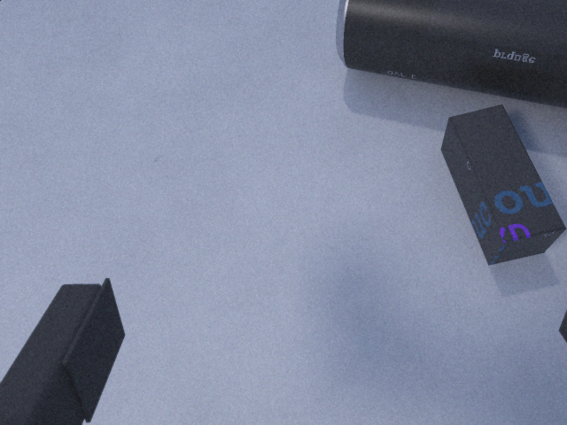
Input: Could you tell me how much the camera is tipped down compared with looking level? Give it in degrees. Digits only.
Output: 63
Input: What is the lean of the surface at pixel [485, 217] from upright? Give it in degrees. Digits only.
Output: 0
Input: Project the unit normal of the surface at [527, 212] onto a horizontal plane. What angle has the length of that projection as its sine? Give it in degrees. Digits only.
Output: 0
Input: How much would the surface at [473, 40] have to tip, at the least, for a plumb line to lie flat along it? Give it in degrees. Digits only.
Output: 32
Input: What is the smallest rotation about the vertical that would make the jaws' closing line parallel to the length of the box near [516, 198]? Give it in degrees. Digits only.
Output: 80
